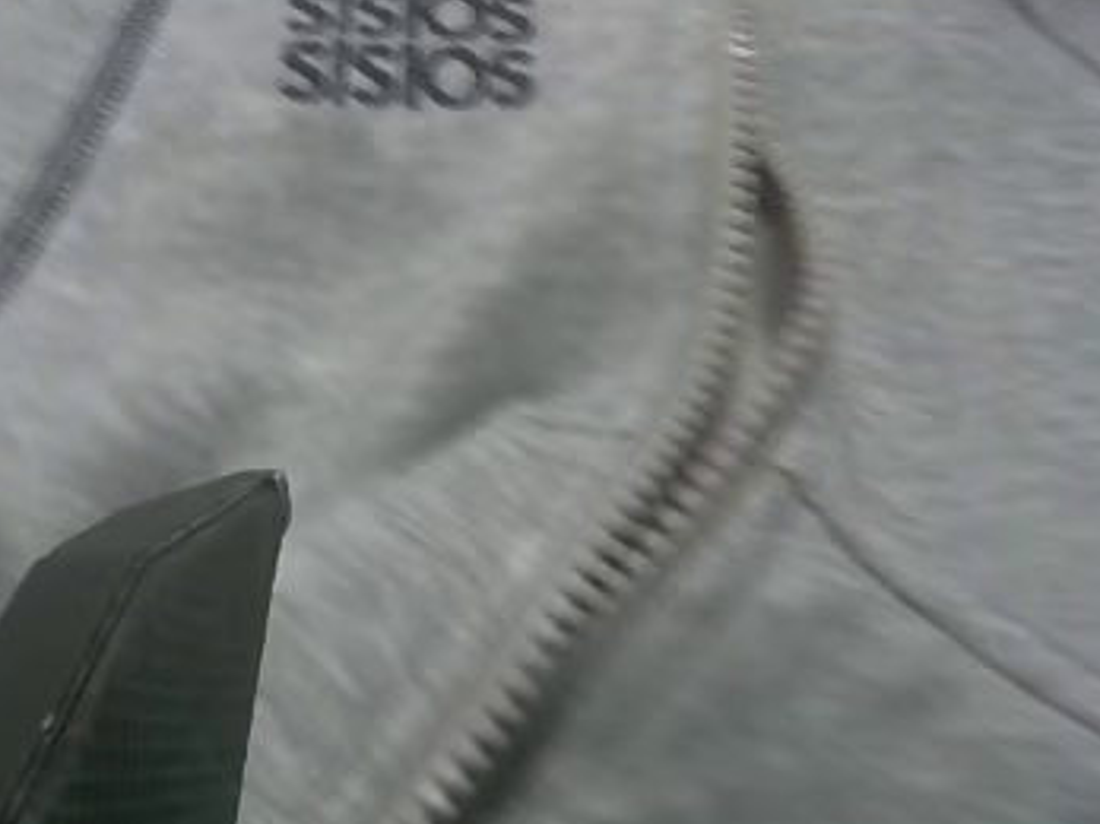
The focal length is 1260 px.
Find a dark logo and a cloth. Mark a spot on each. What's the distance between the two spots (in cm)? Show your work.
Dark logo: pixel (391, 42), depth ≈ 20.4 cm
Cloth: pixel (610, 112), depth ≈ 20.1 cm
Gap in the image plane ≈ 3.8 cm
Depth gap = 20.4 − 20.1 = 0.3 cm
Distance = √(gap in the image plane² + depth gap²) = √(3.8² + 0.3²) = 3.8 cm
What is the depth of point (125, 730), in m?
0.07
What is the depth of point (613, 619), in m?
0.16
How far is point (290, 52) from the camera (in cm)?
20.3
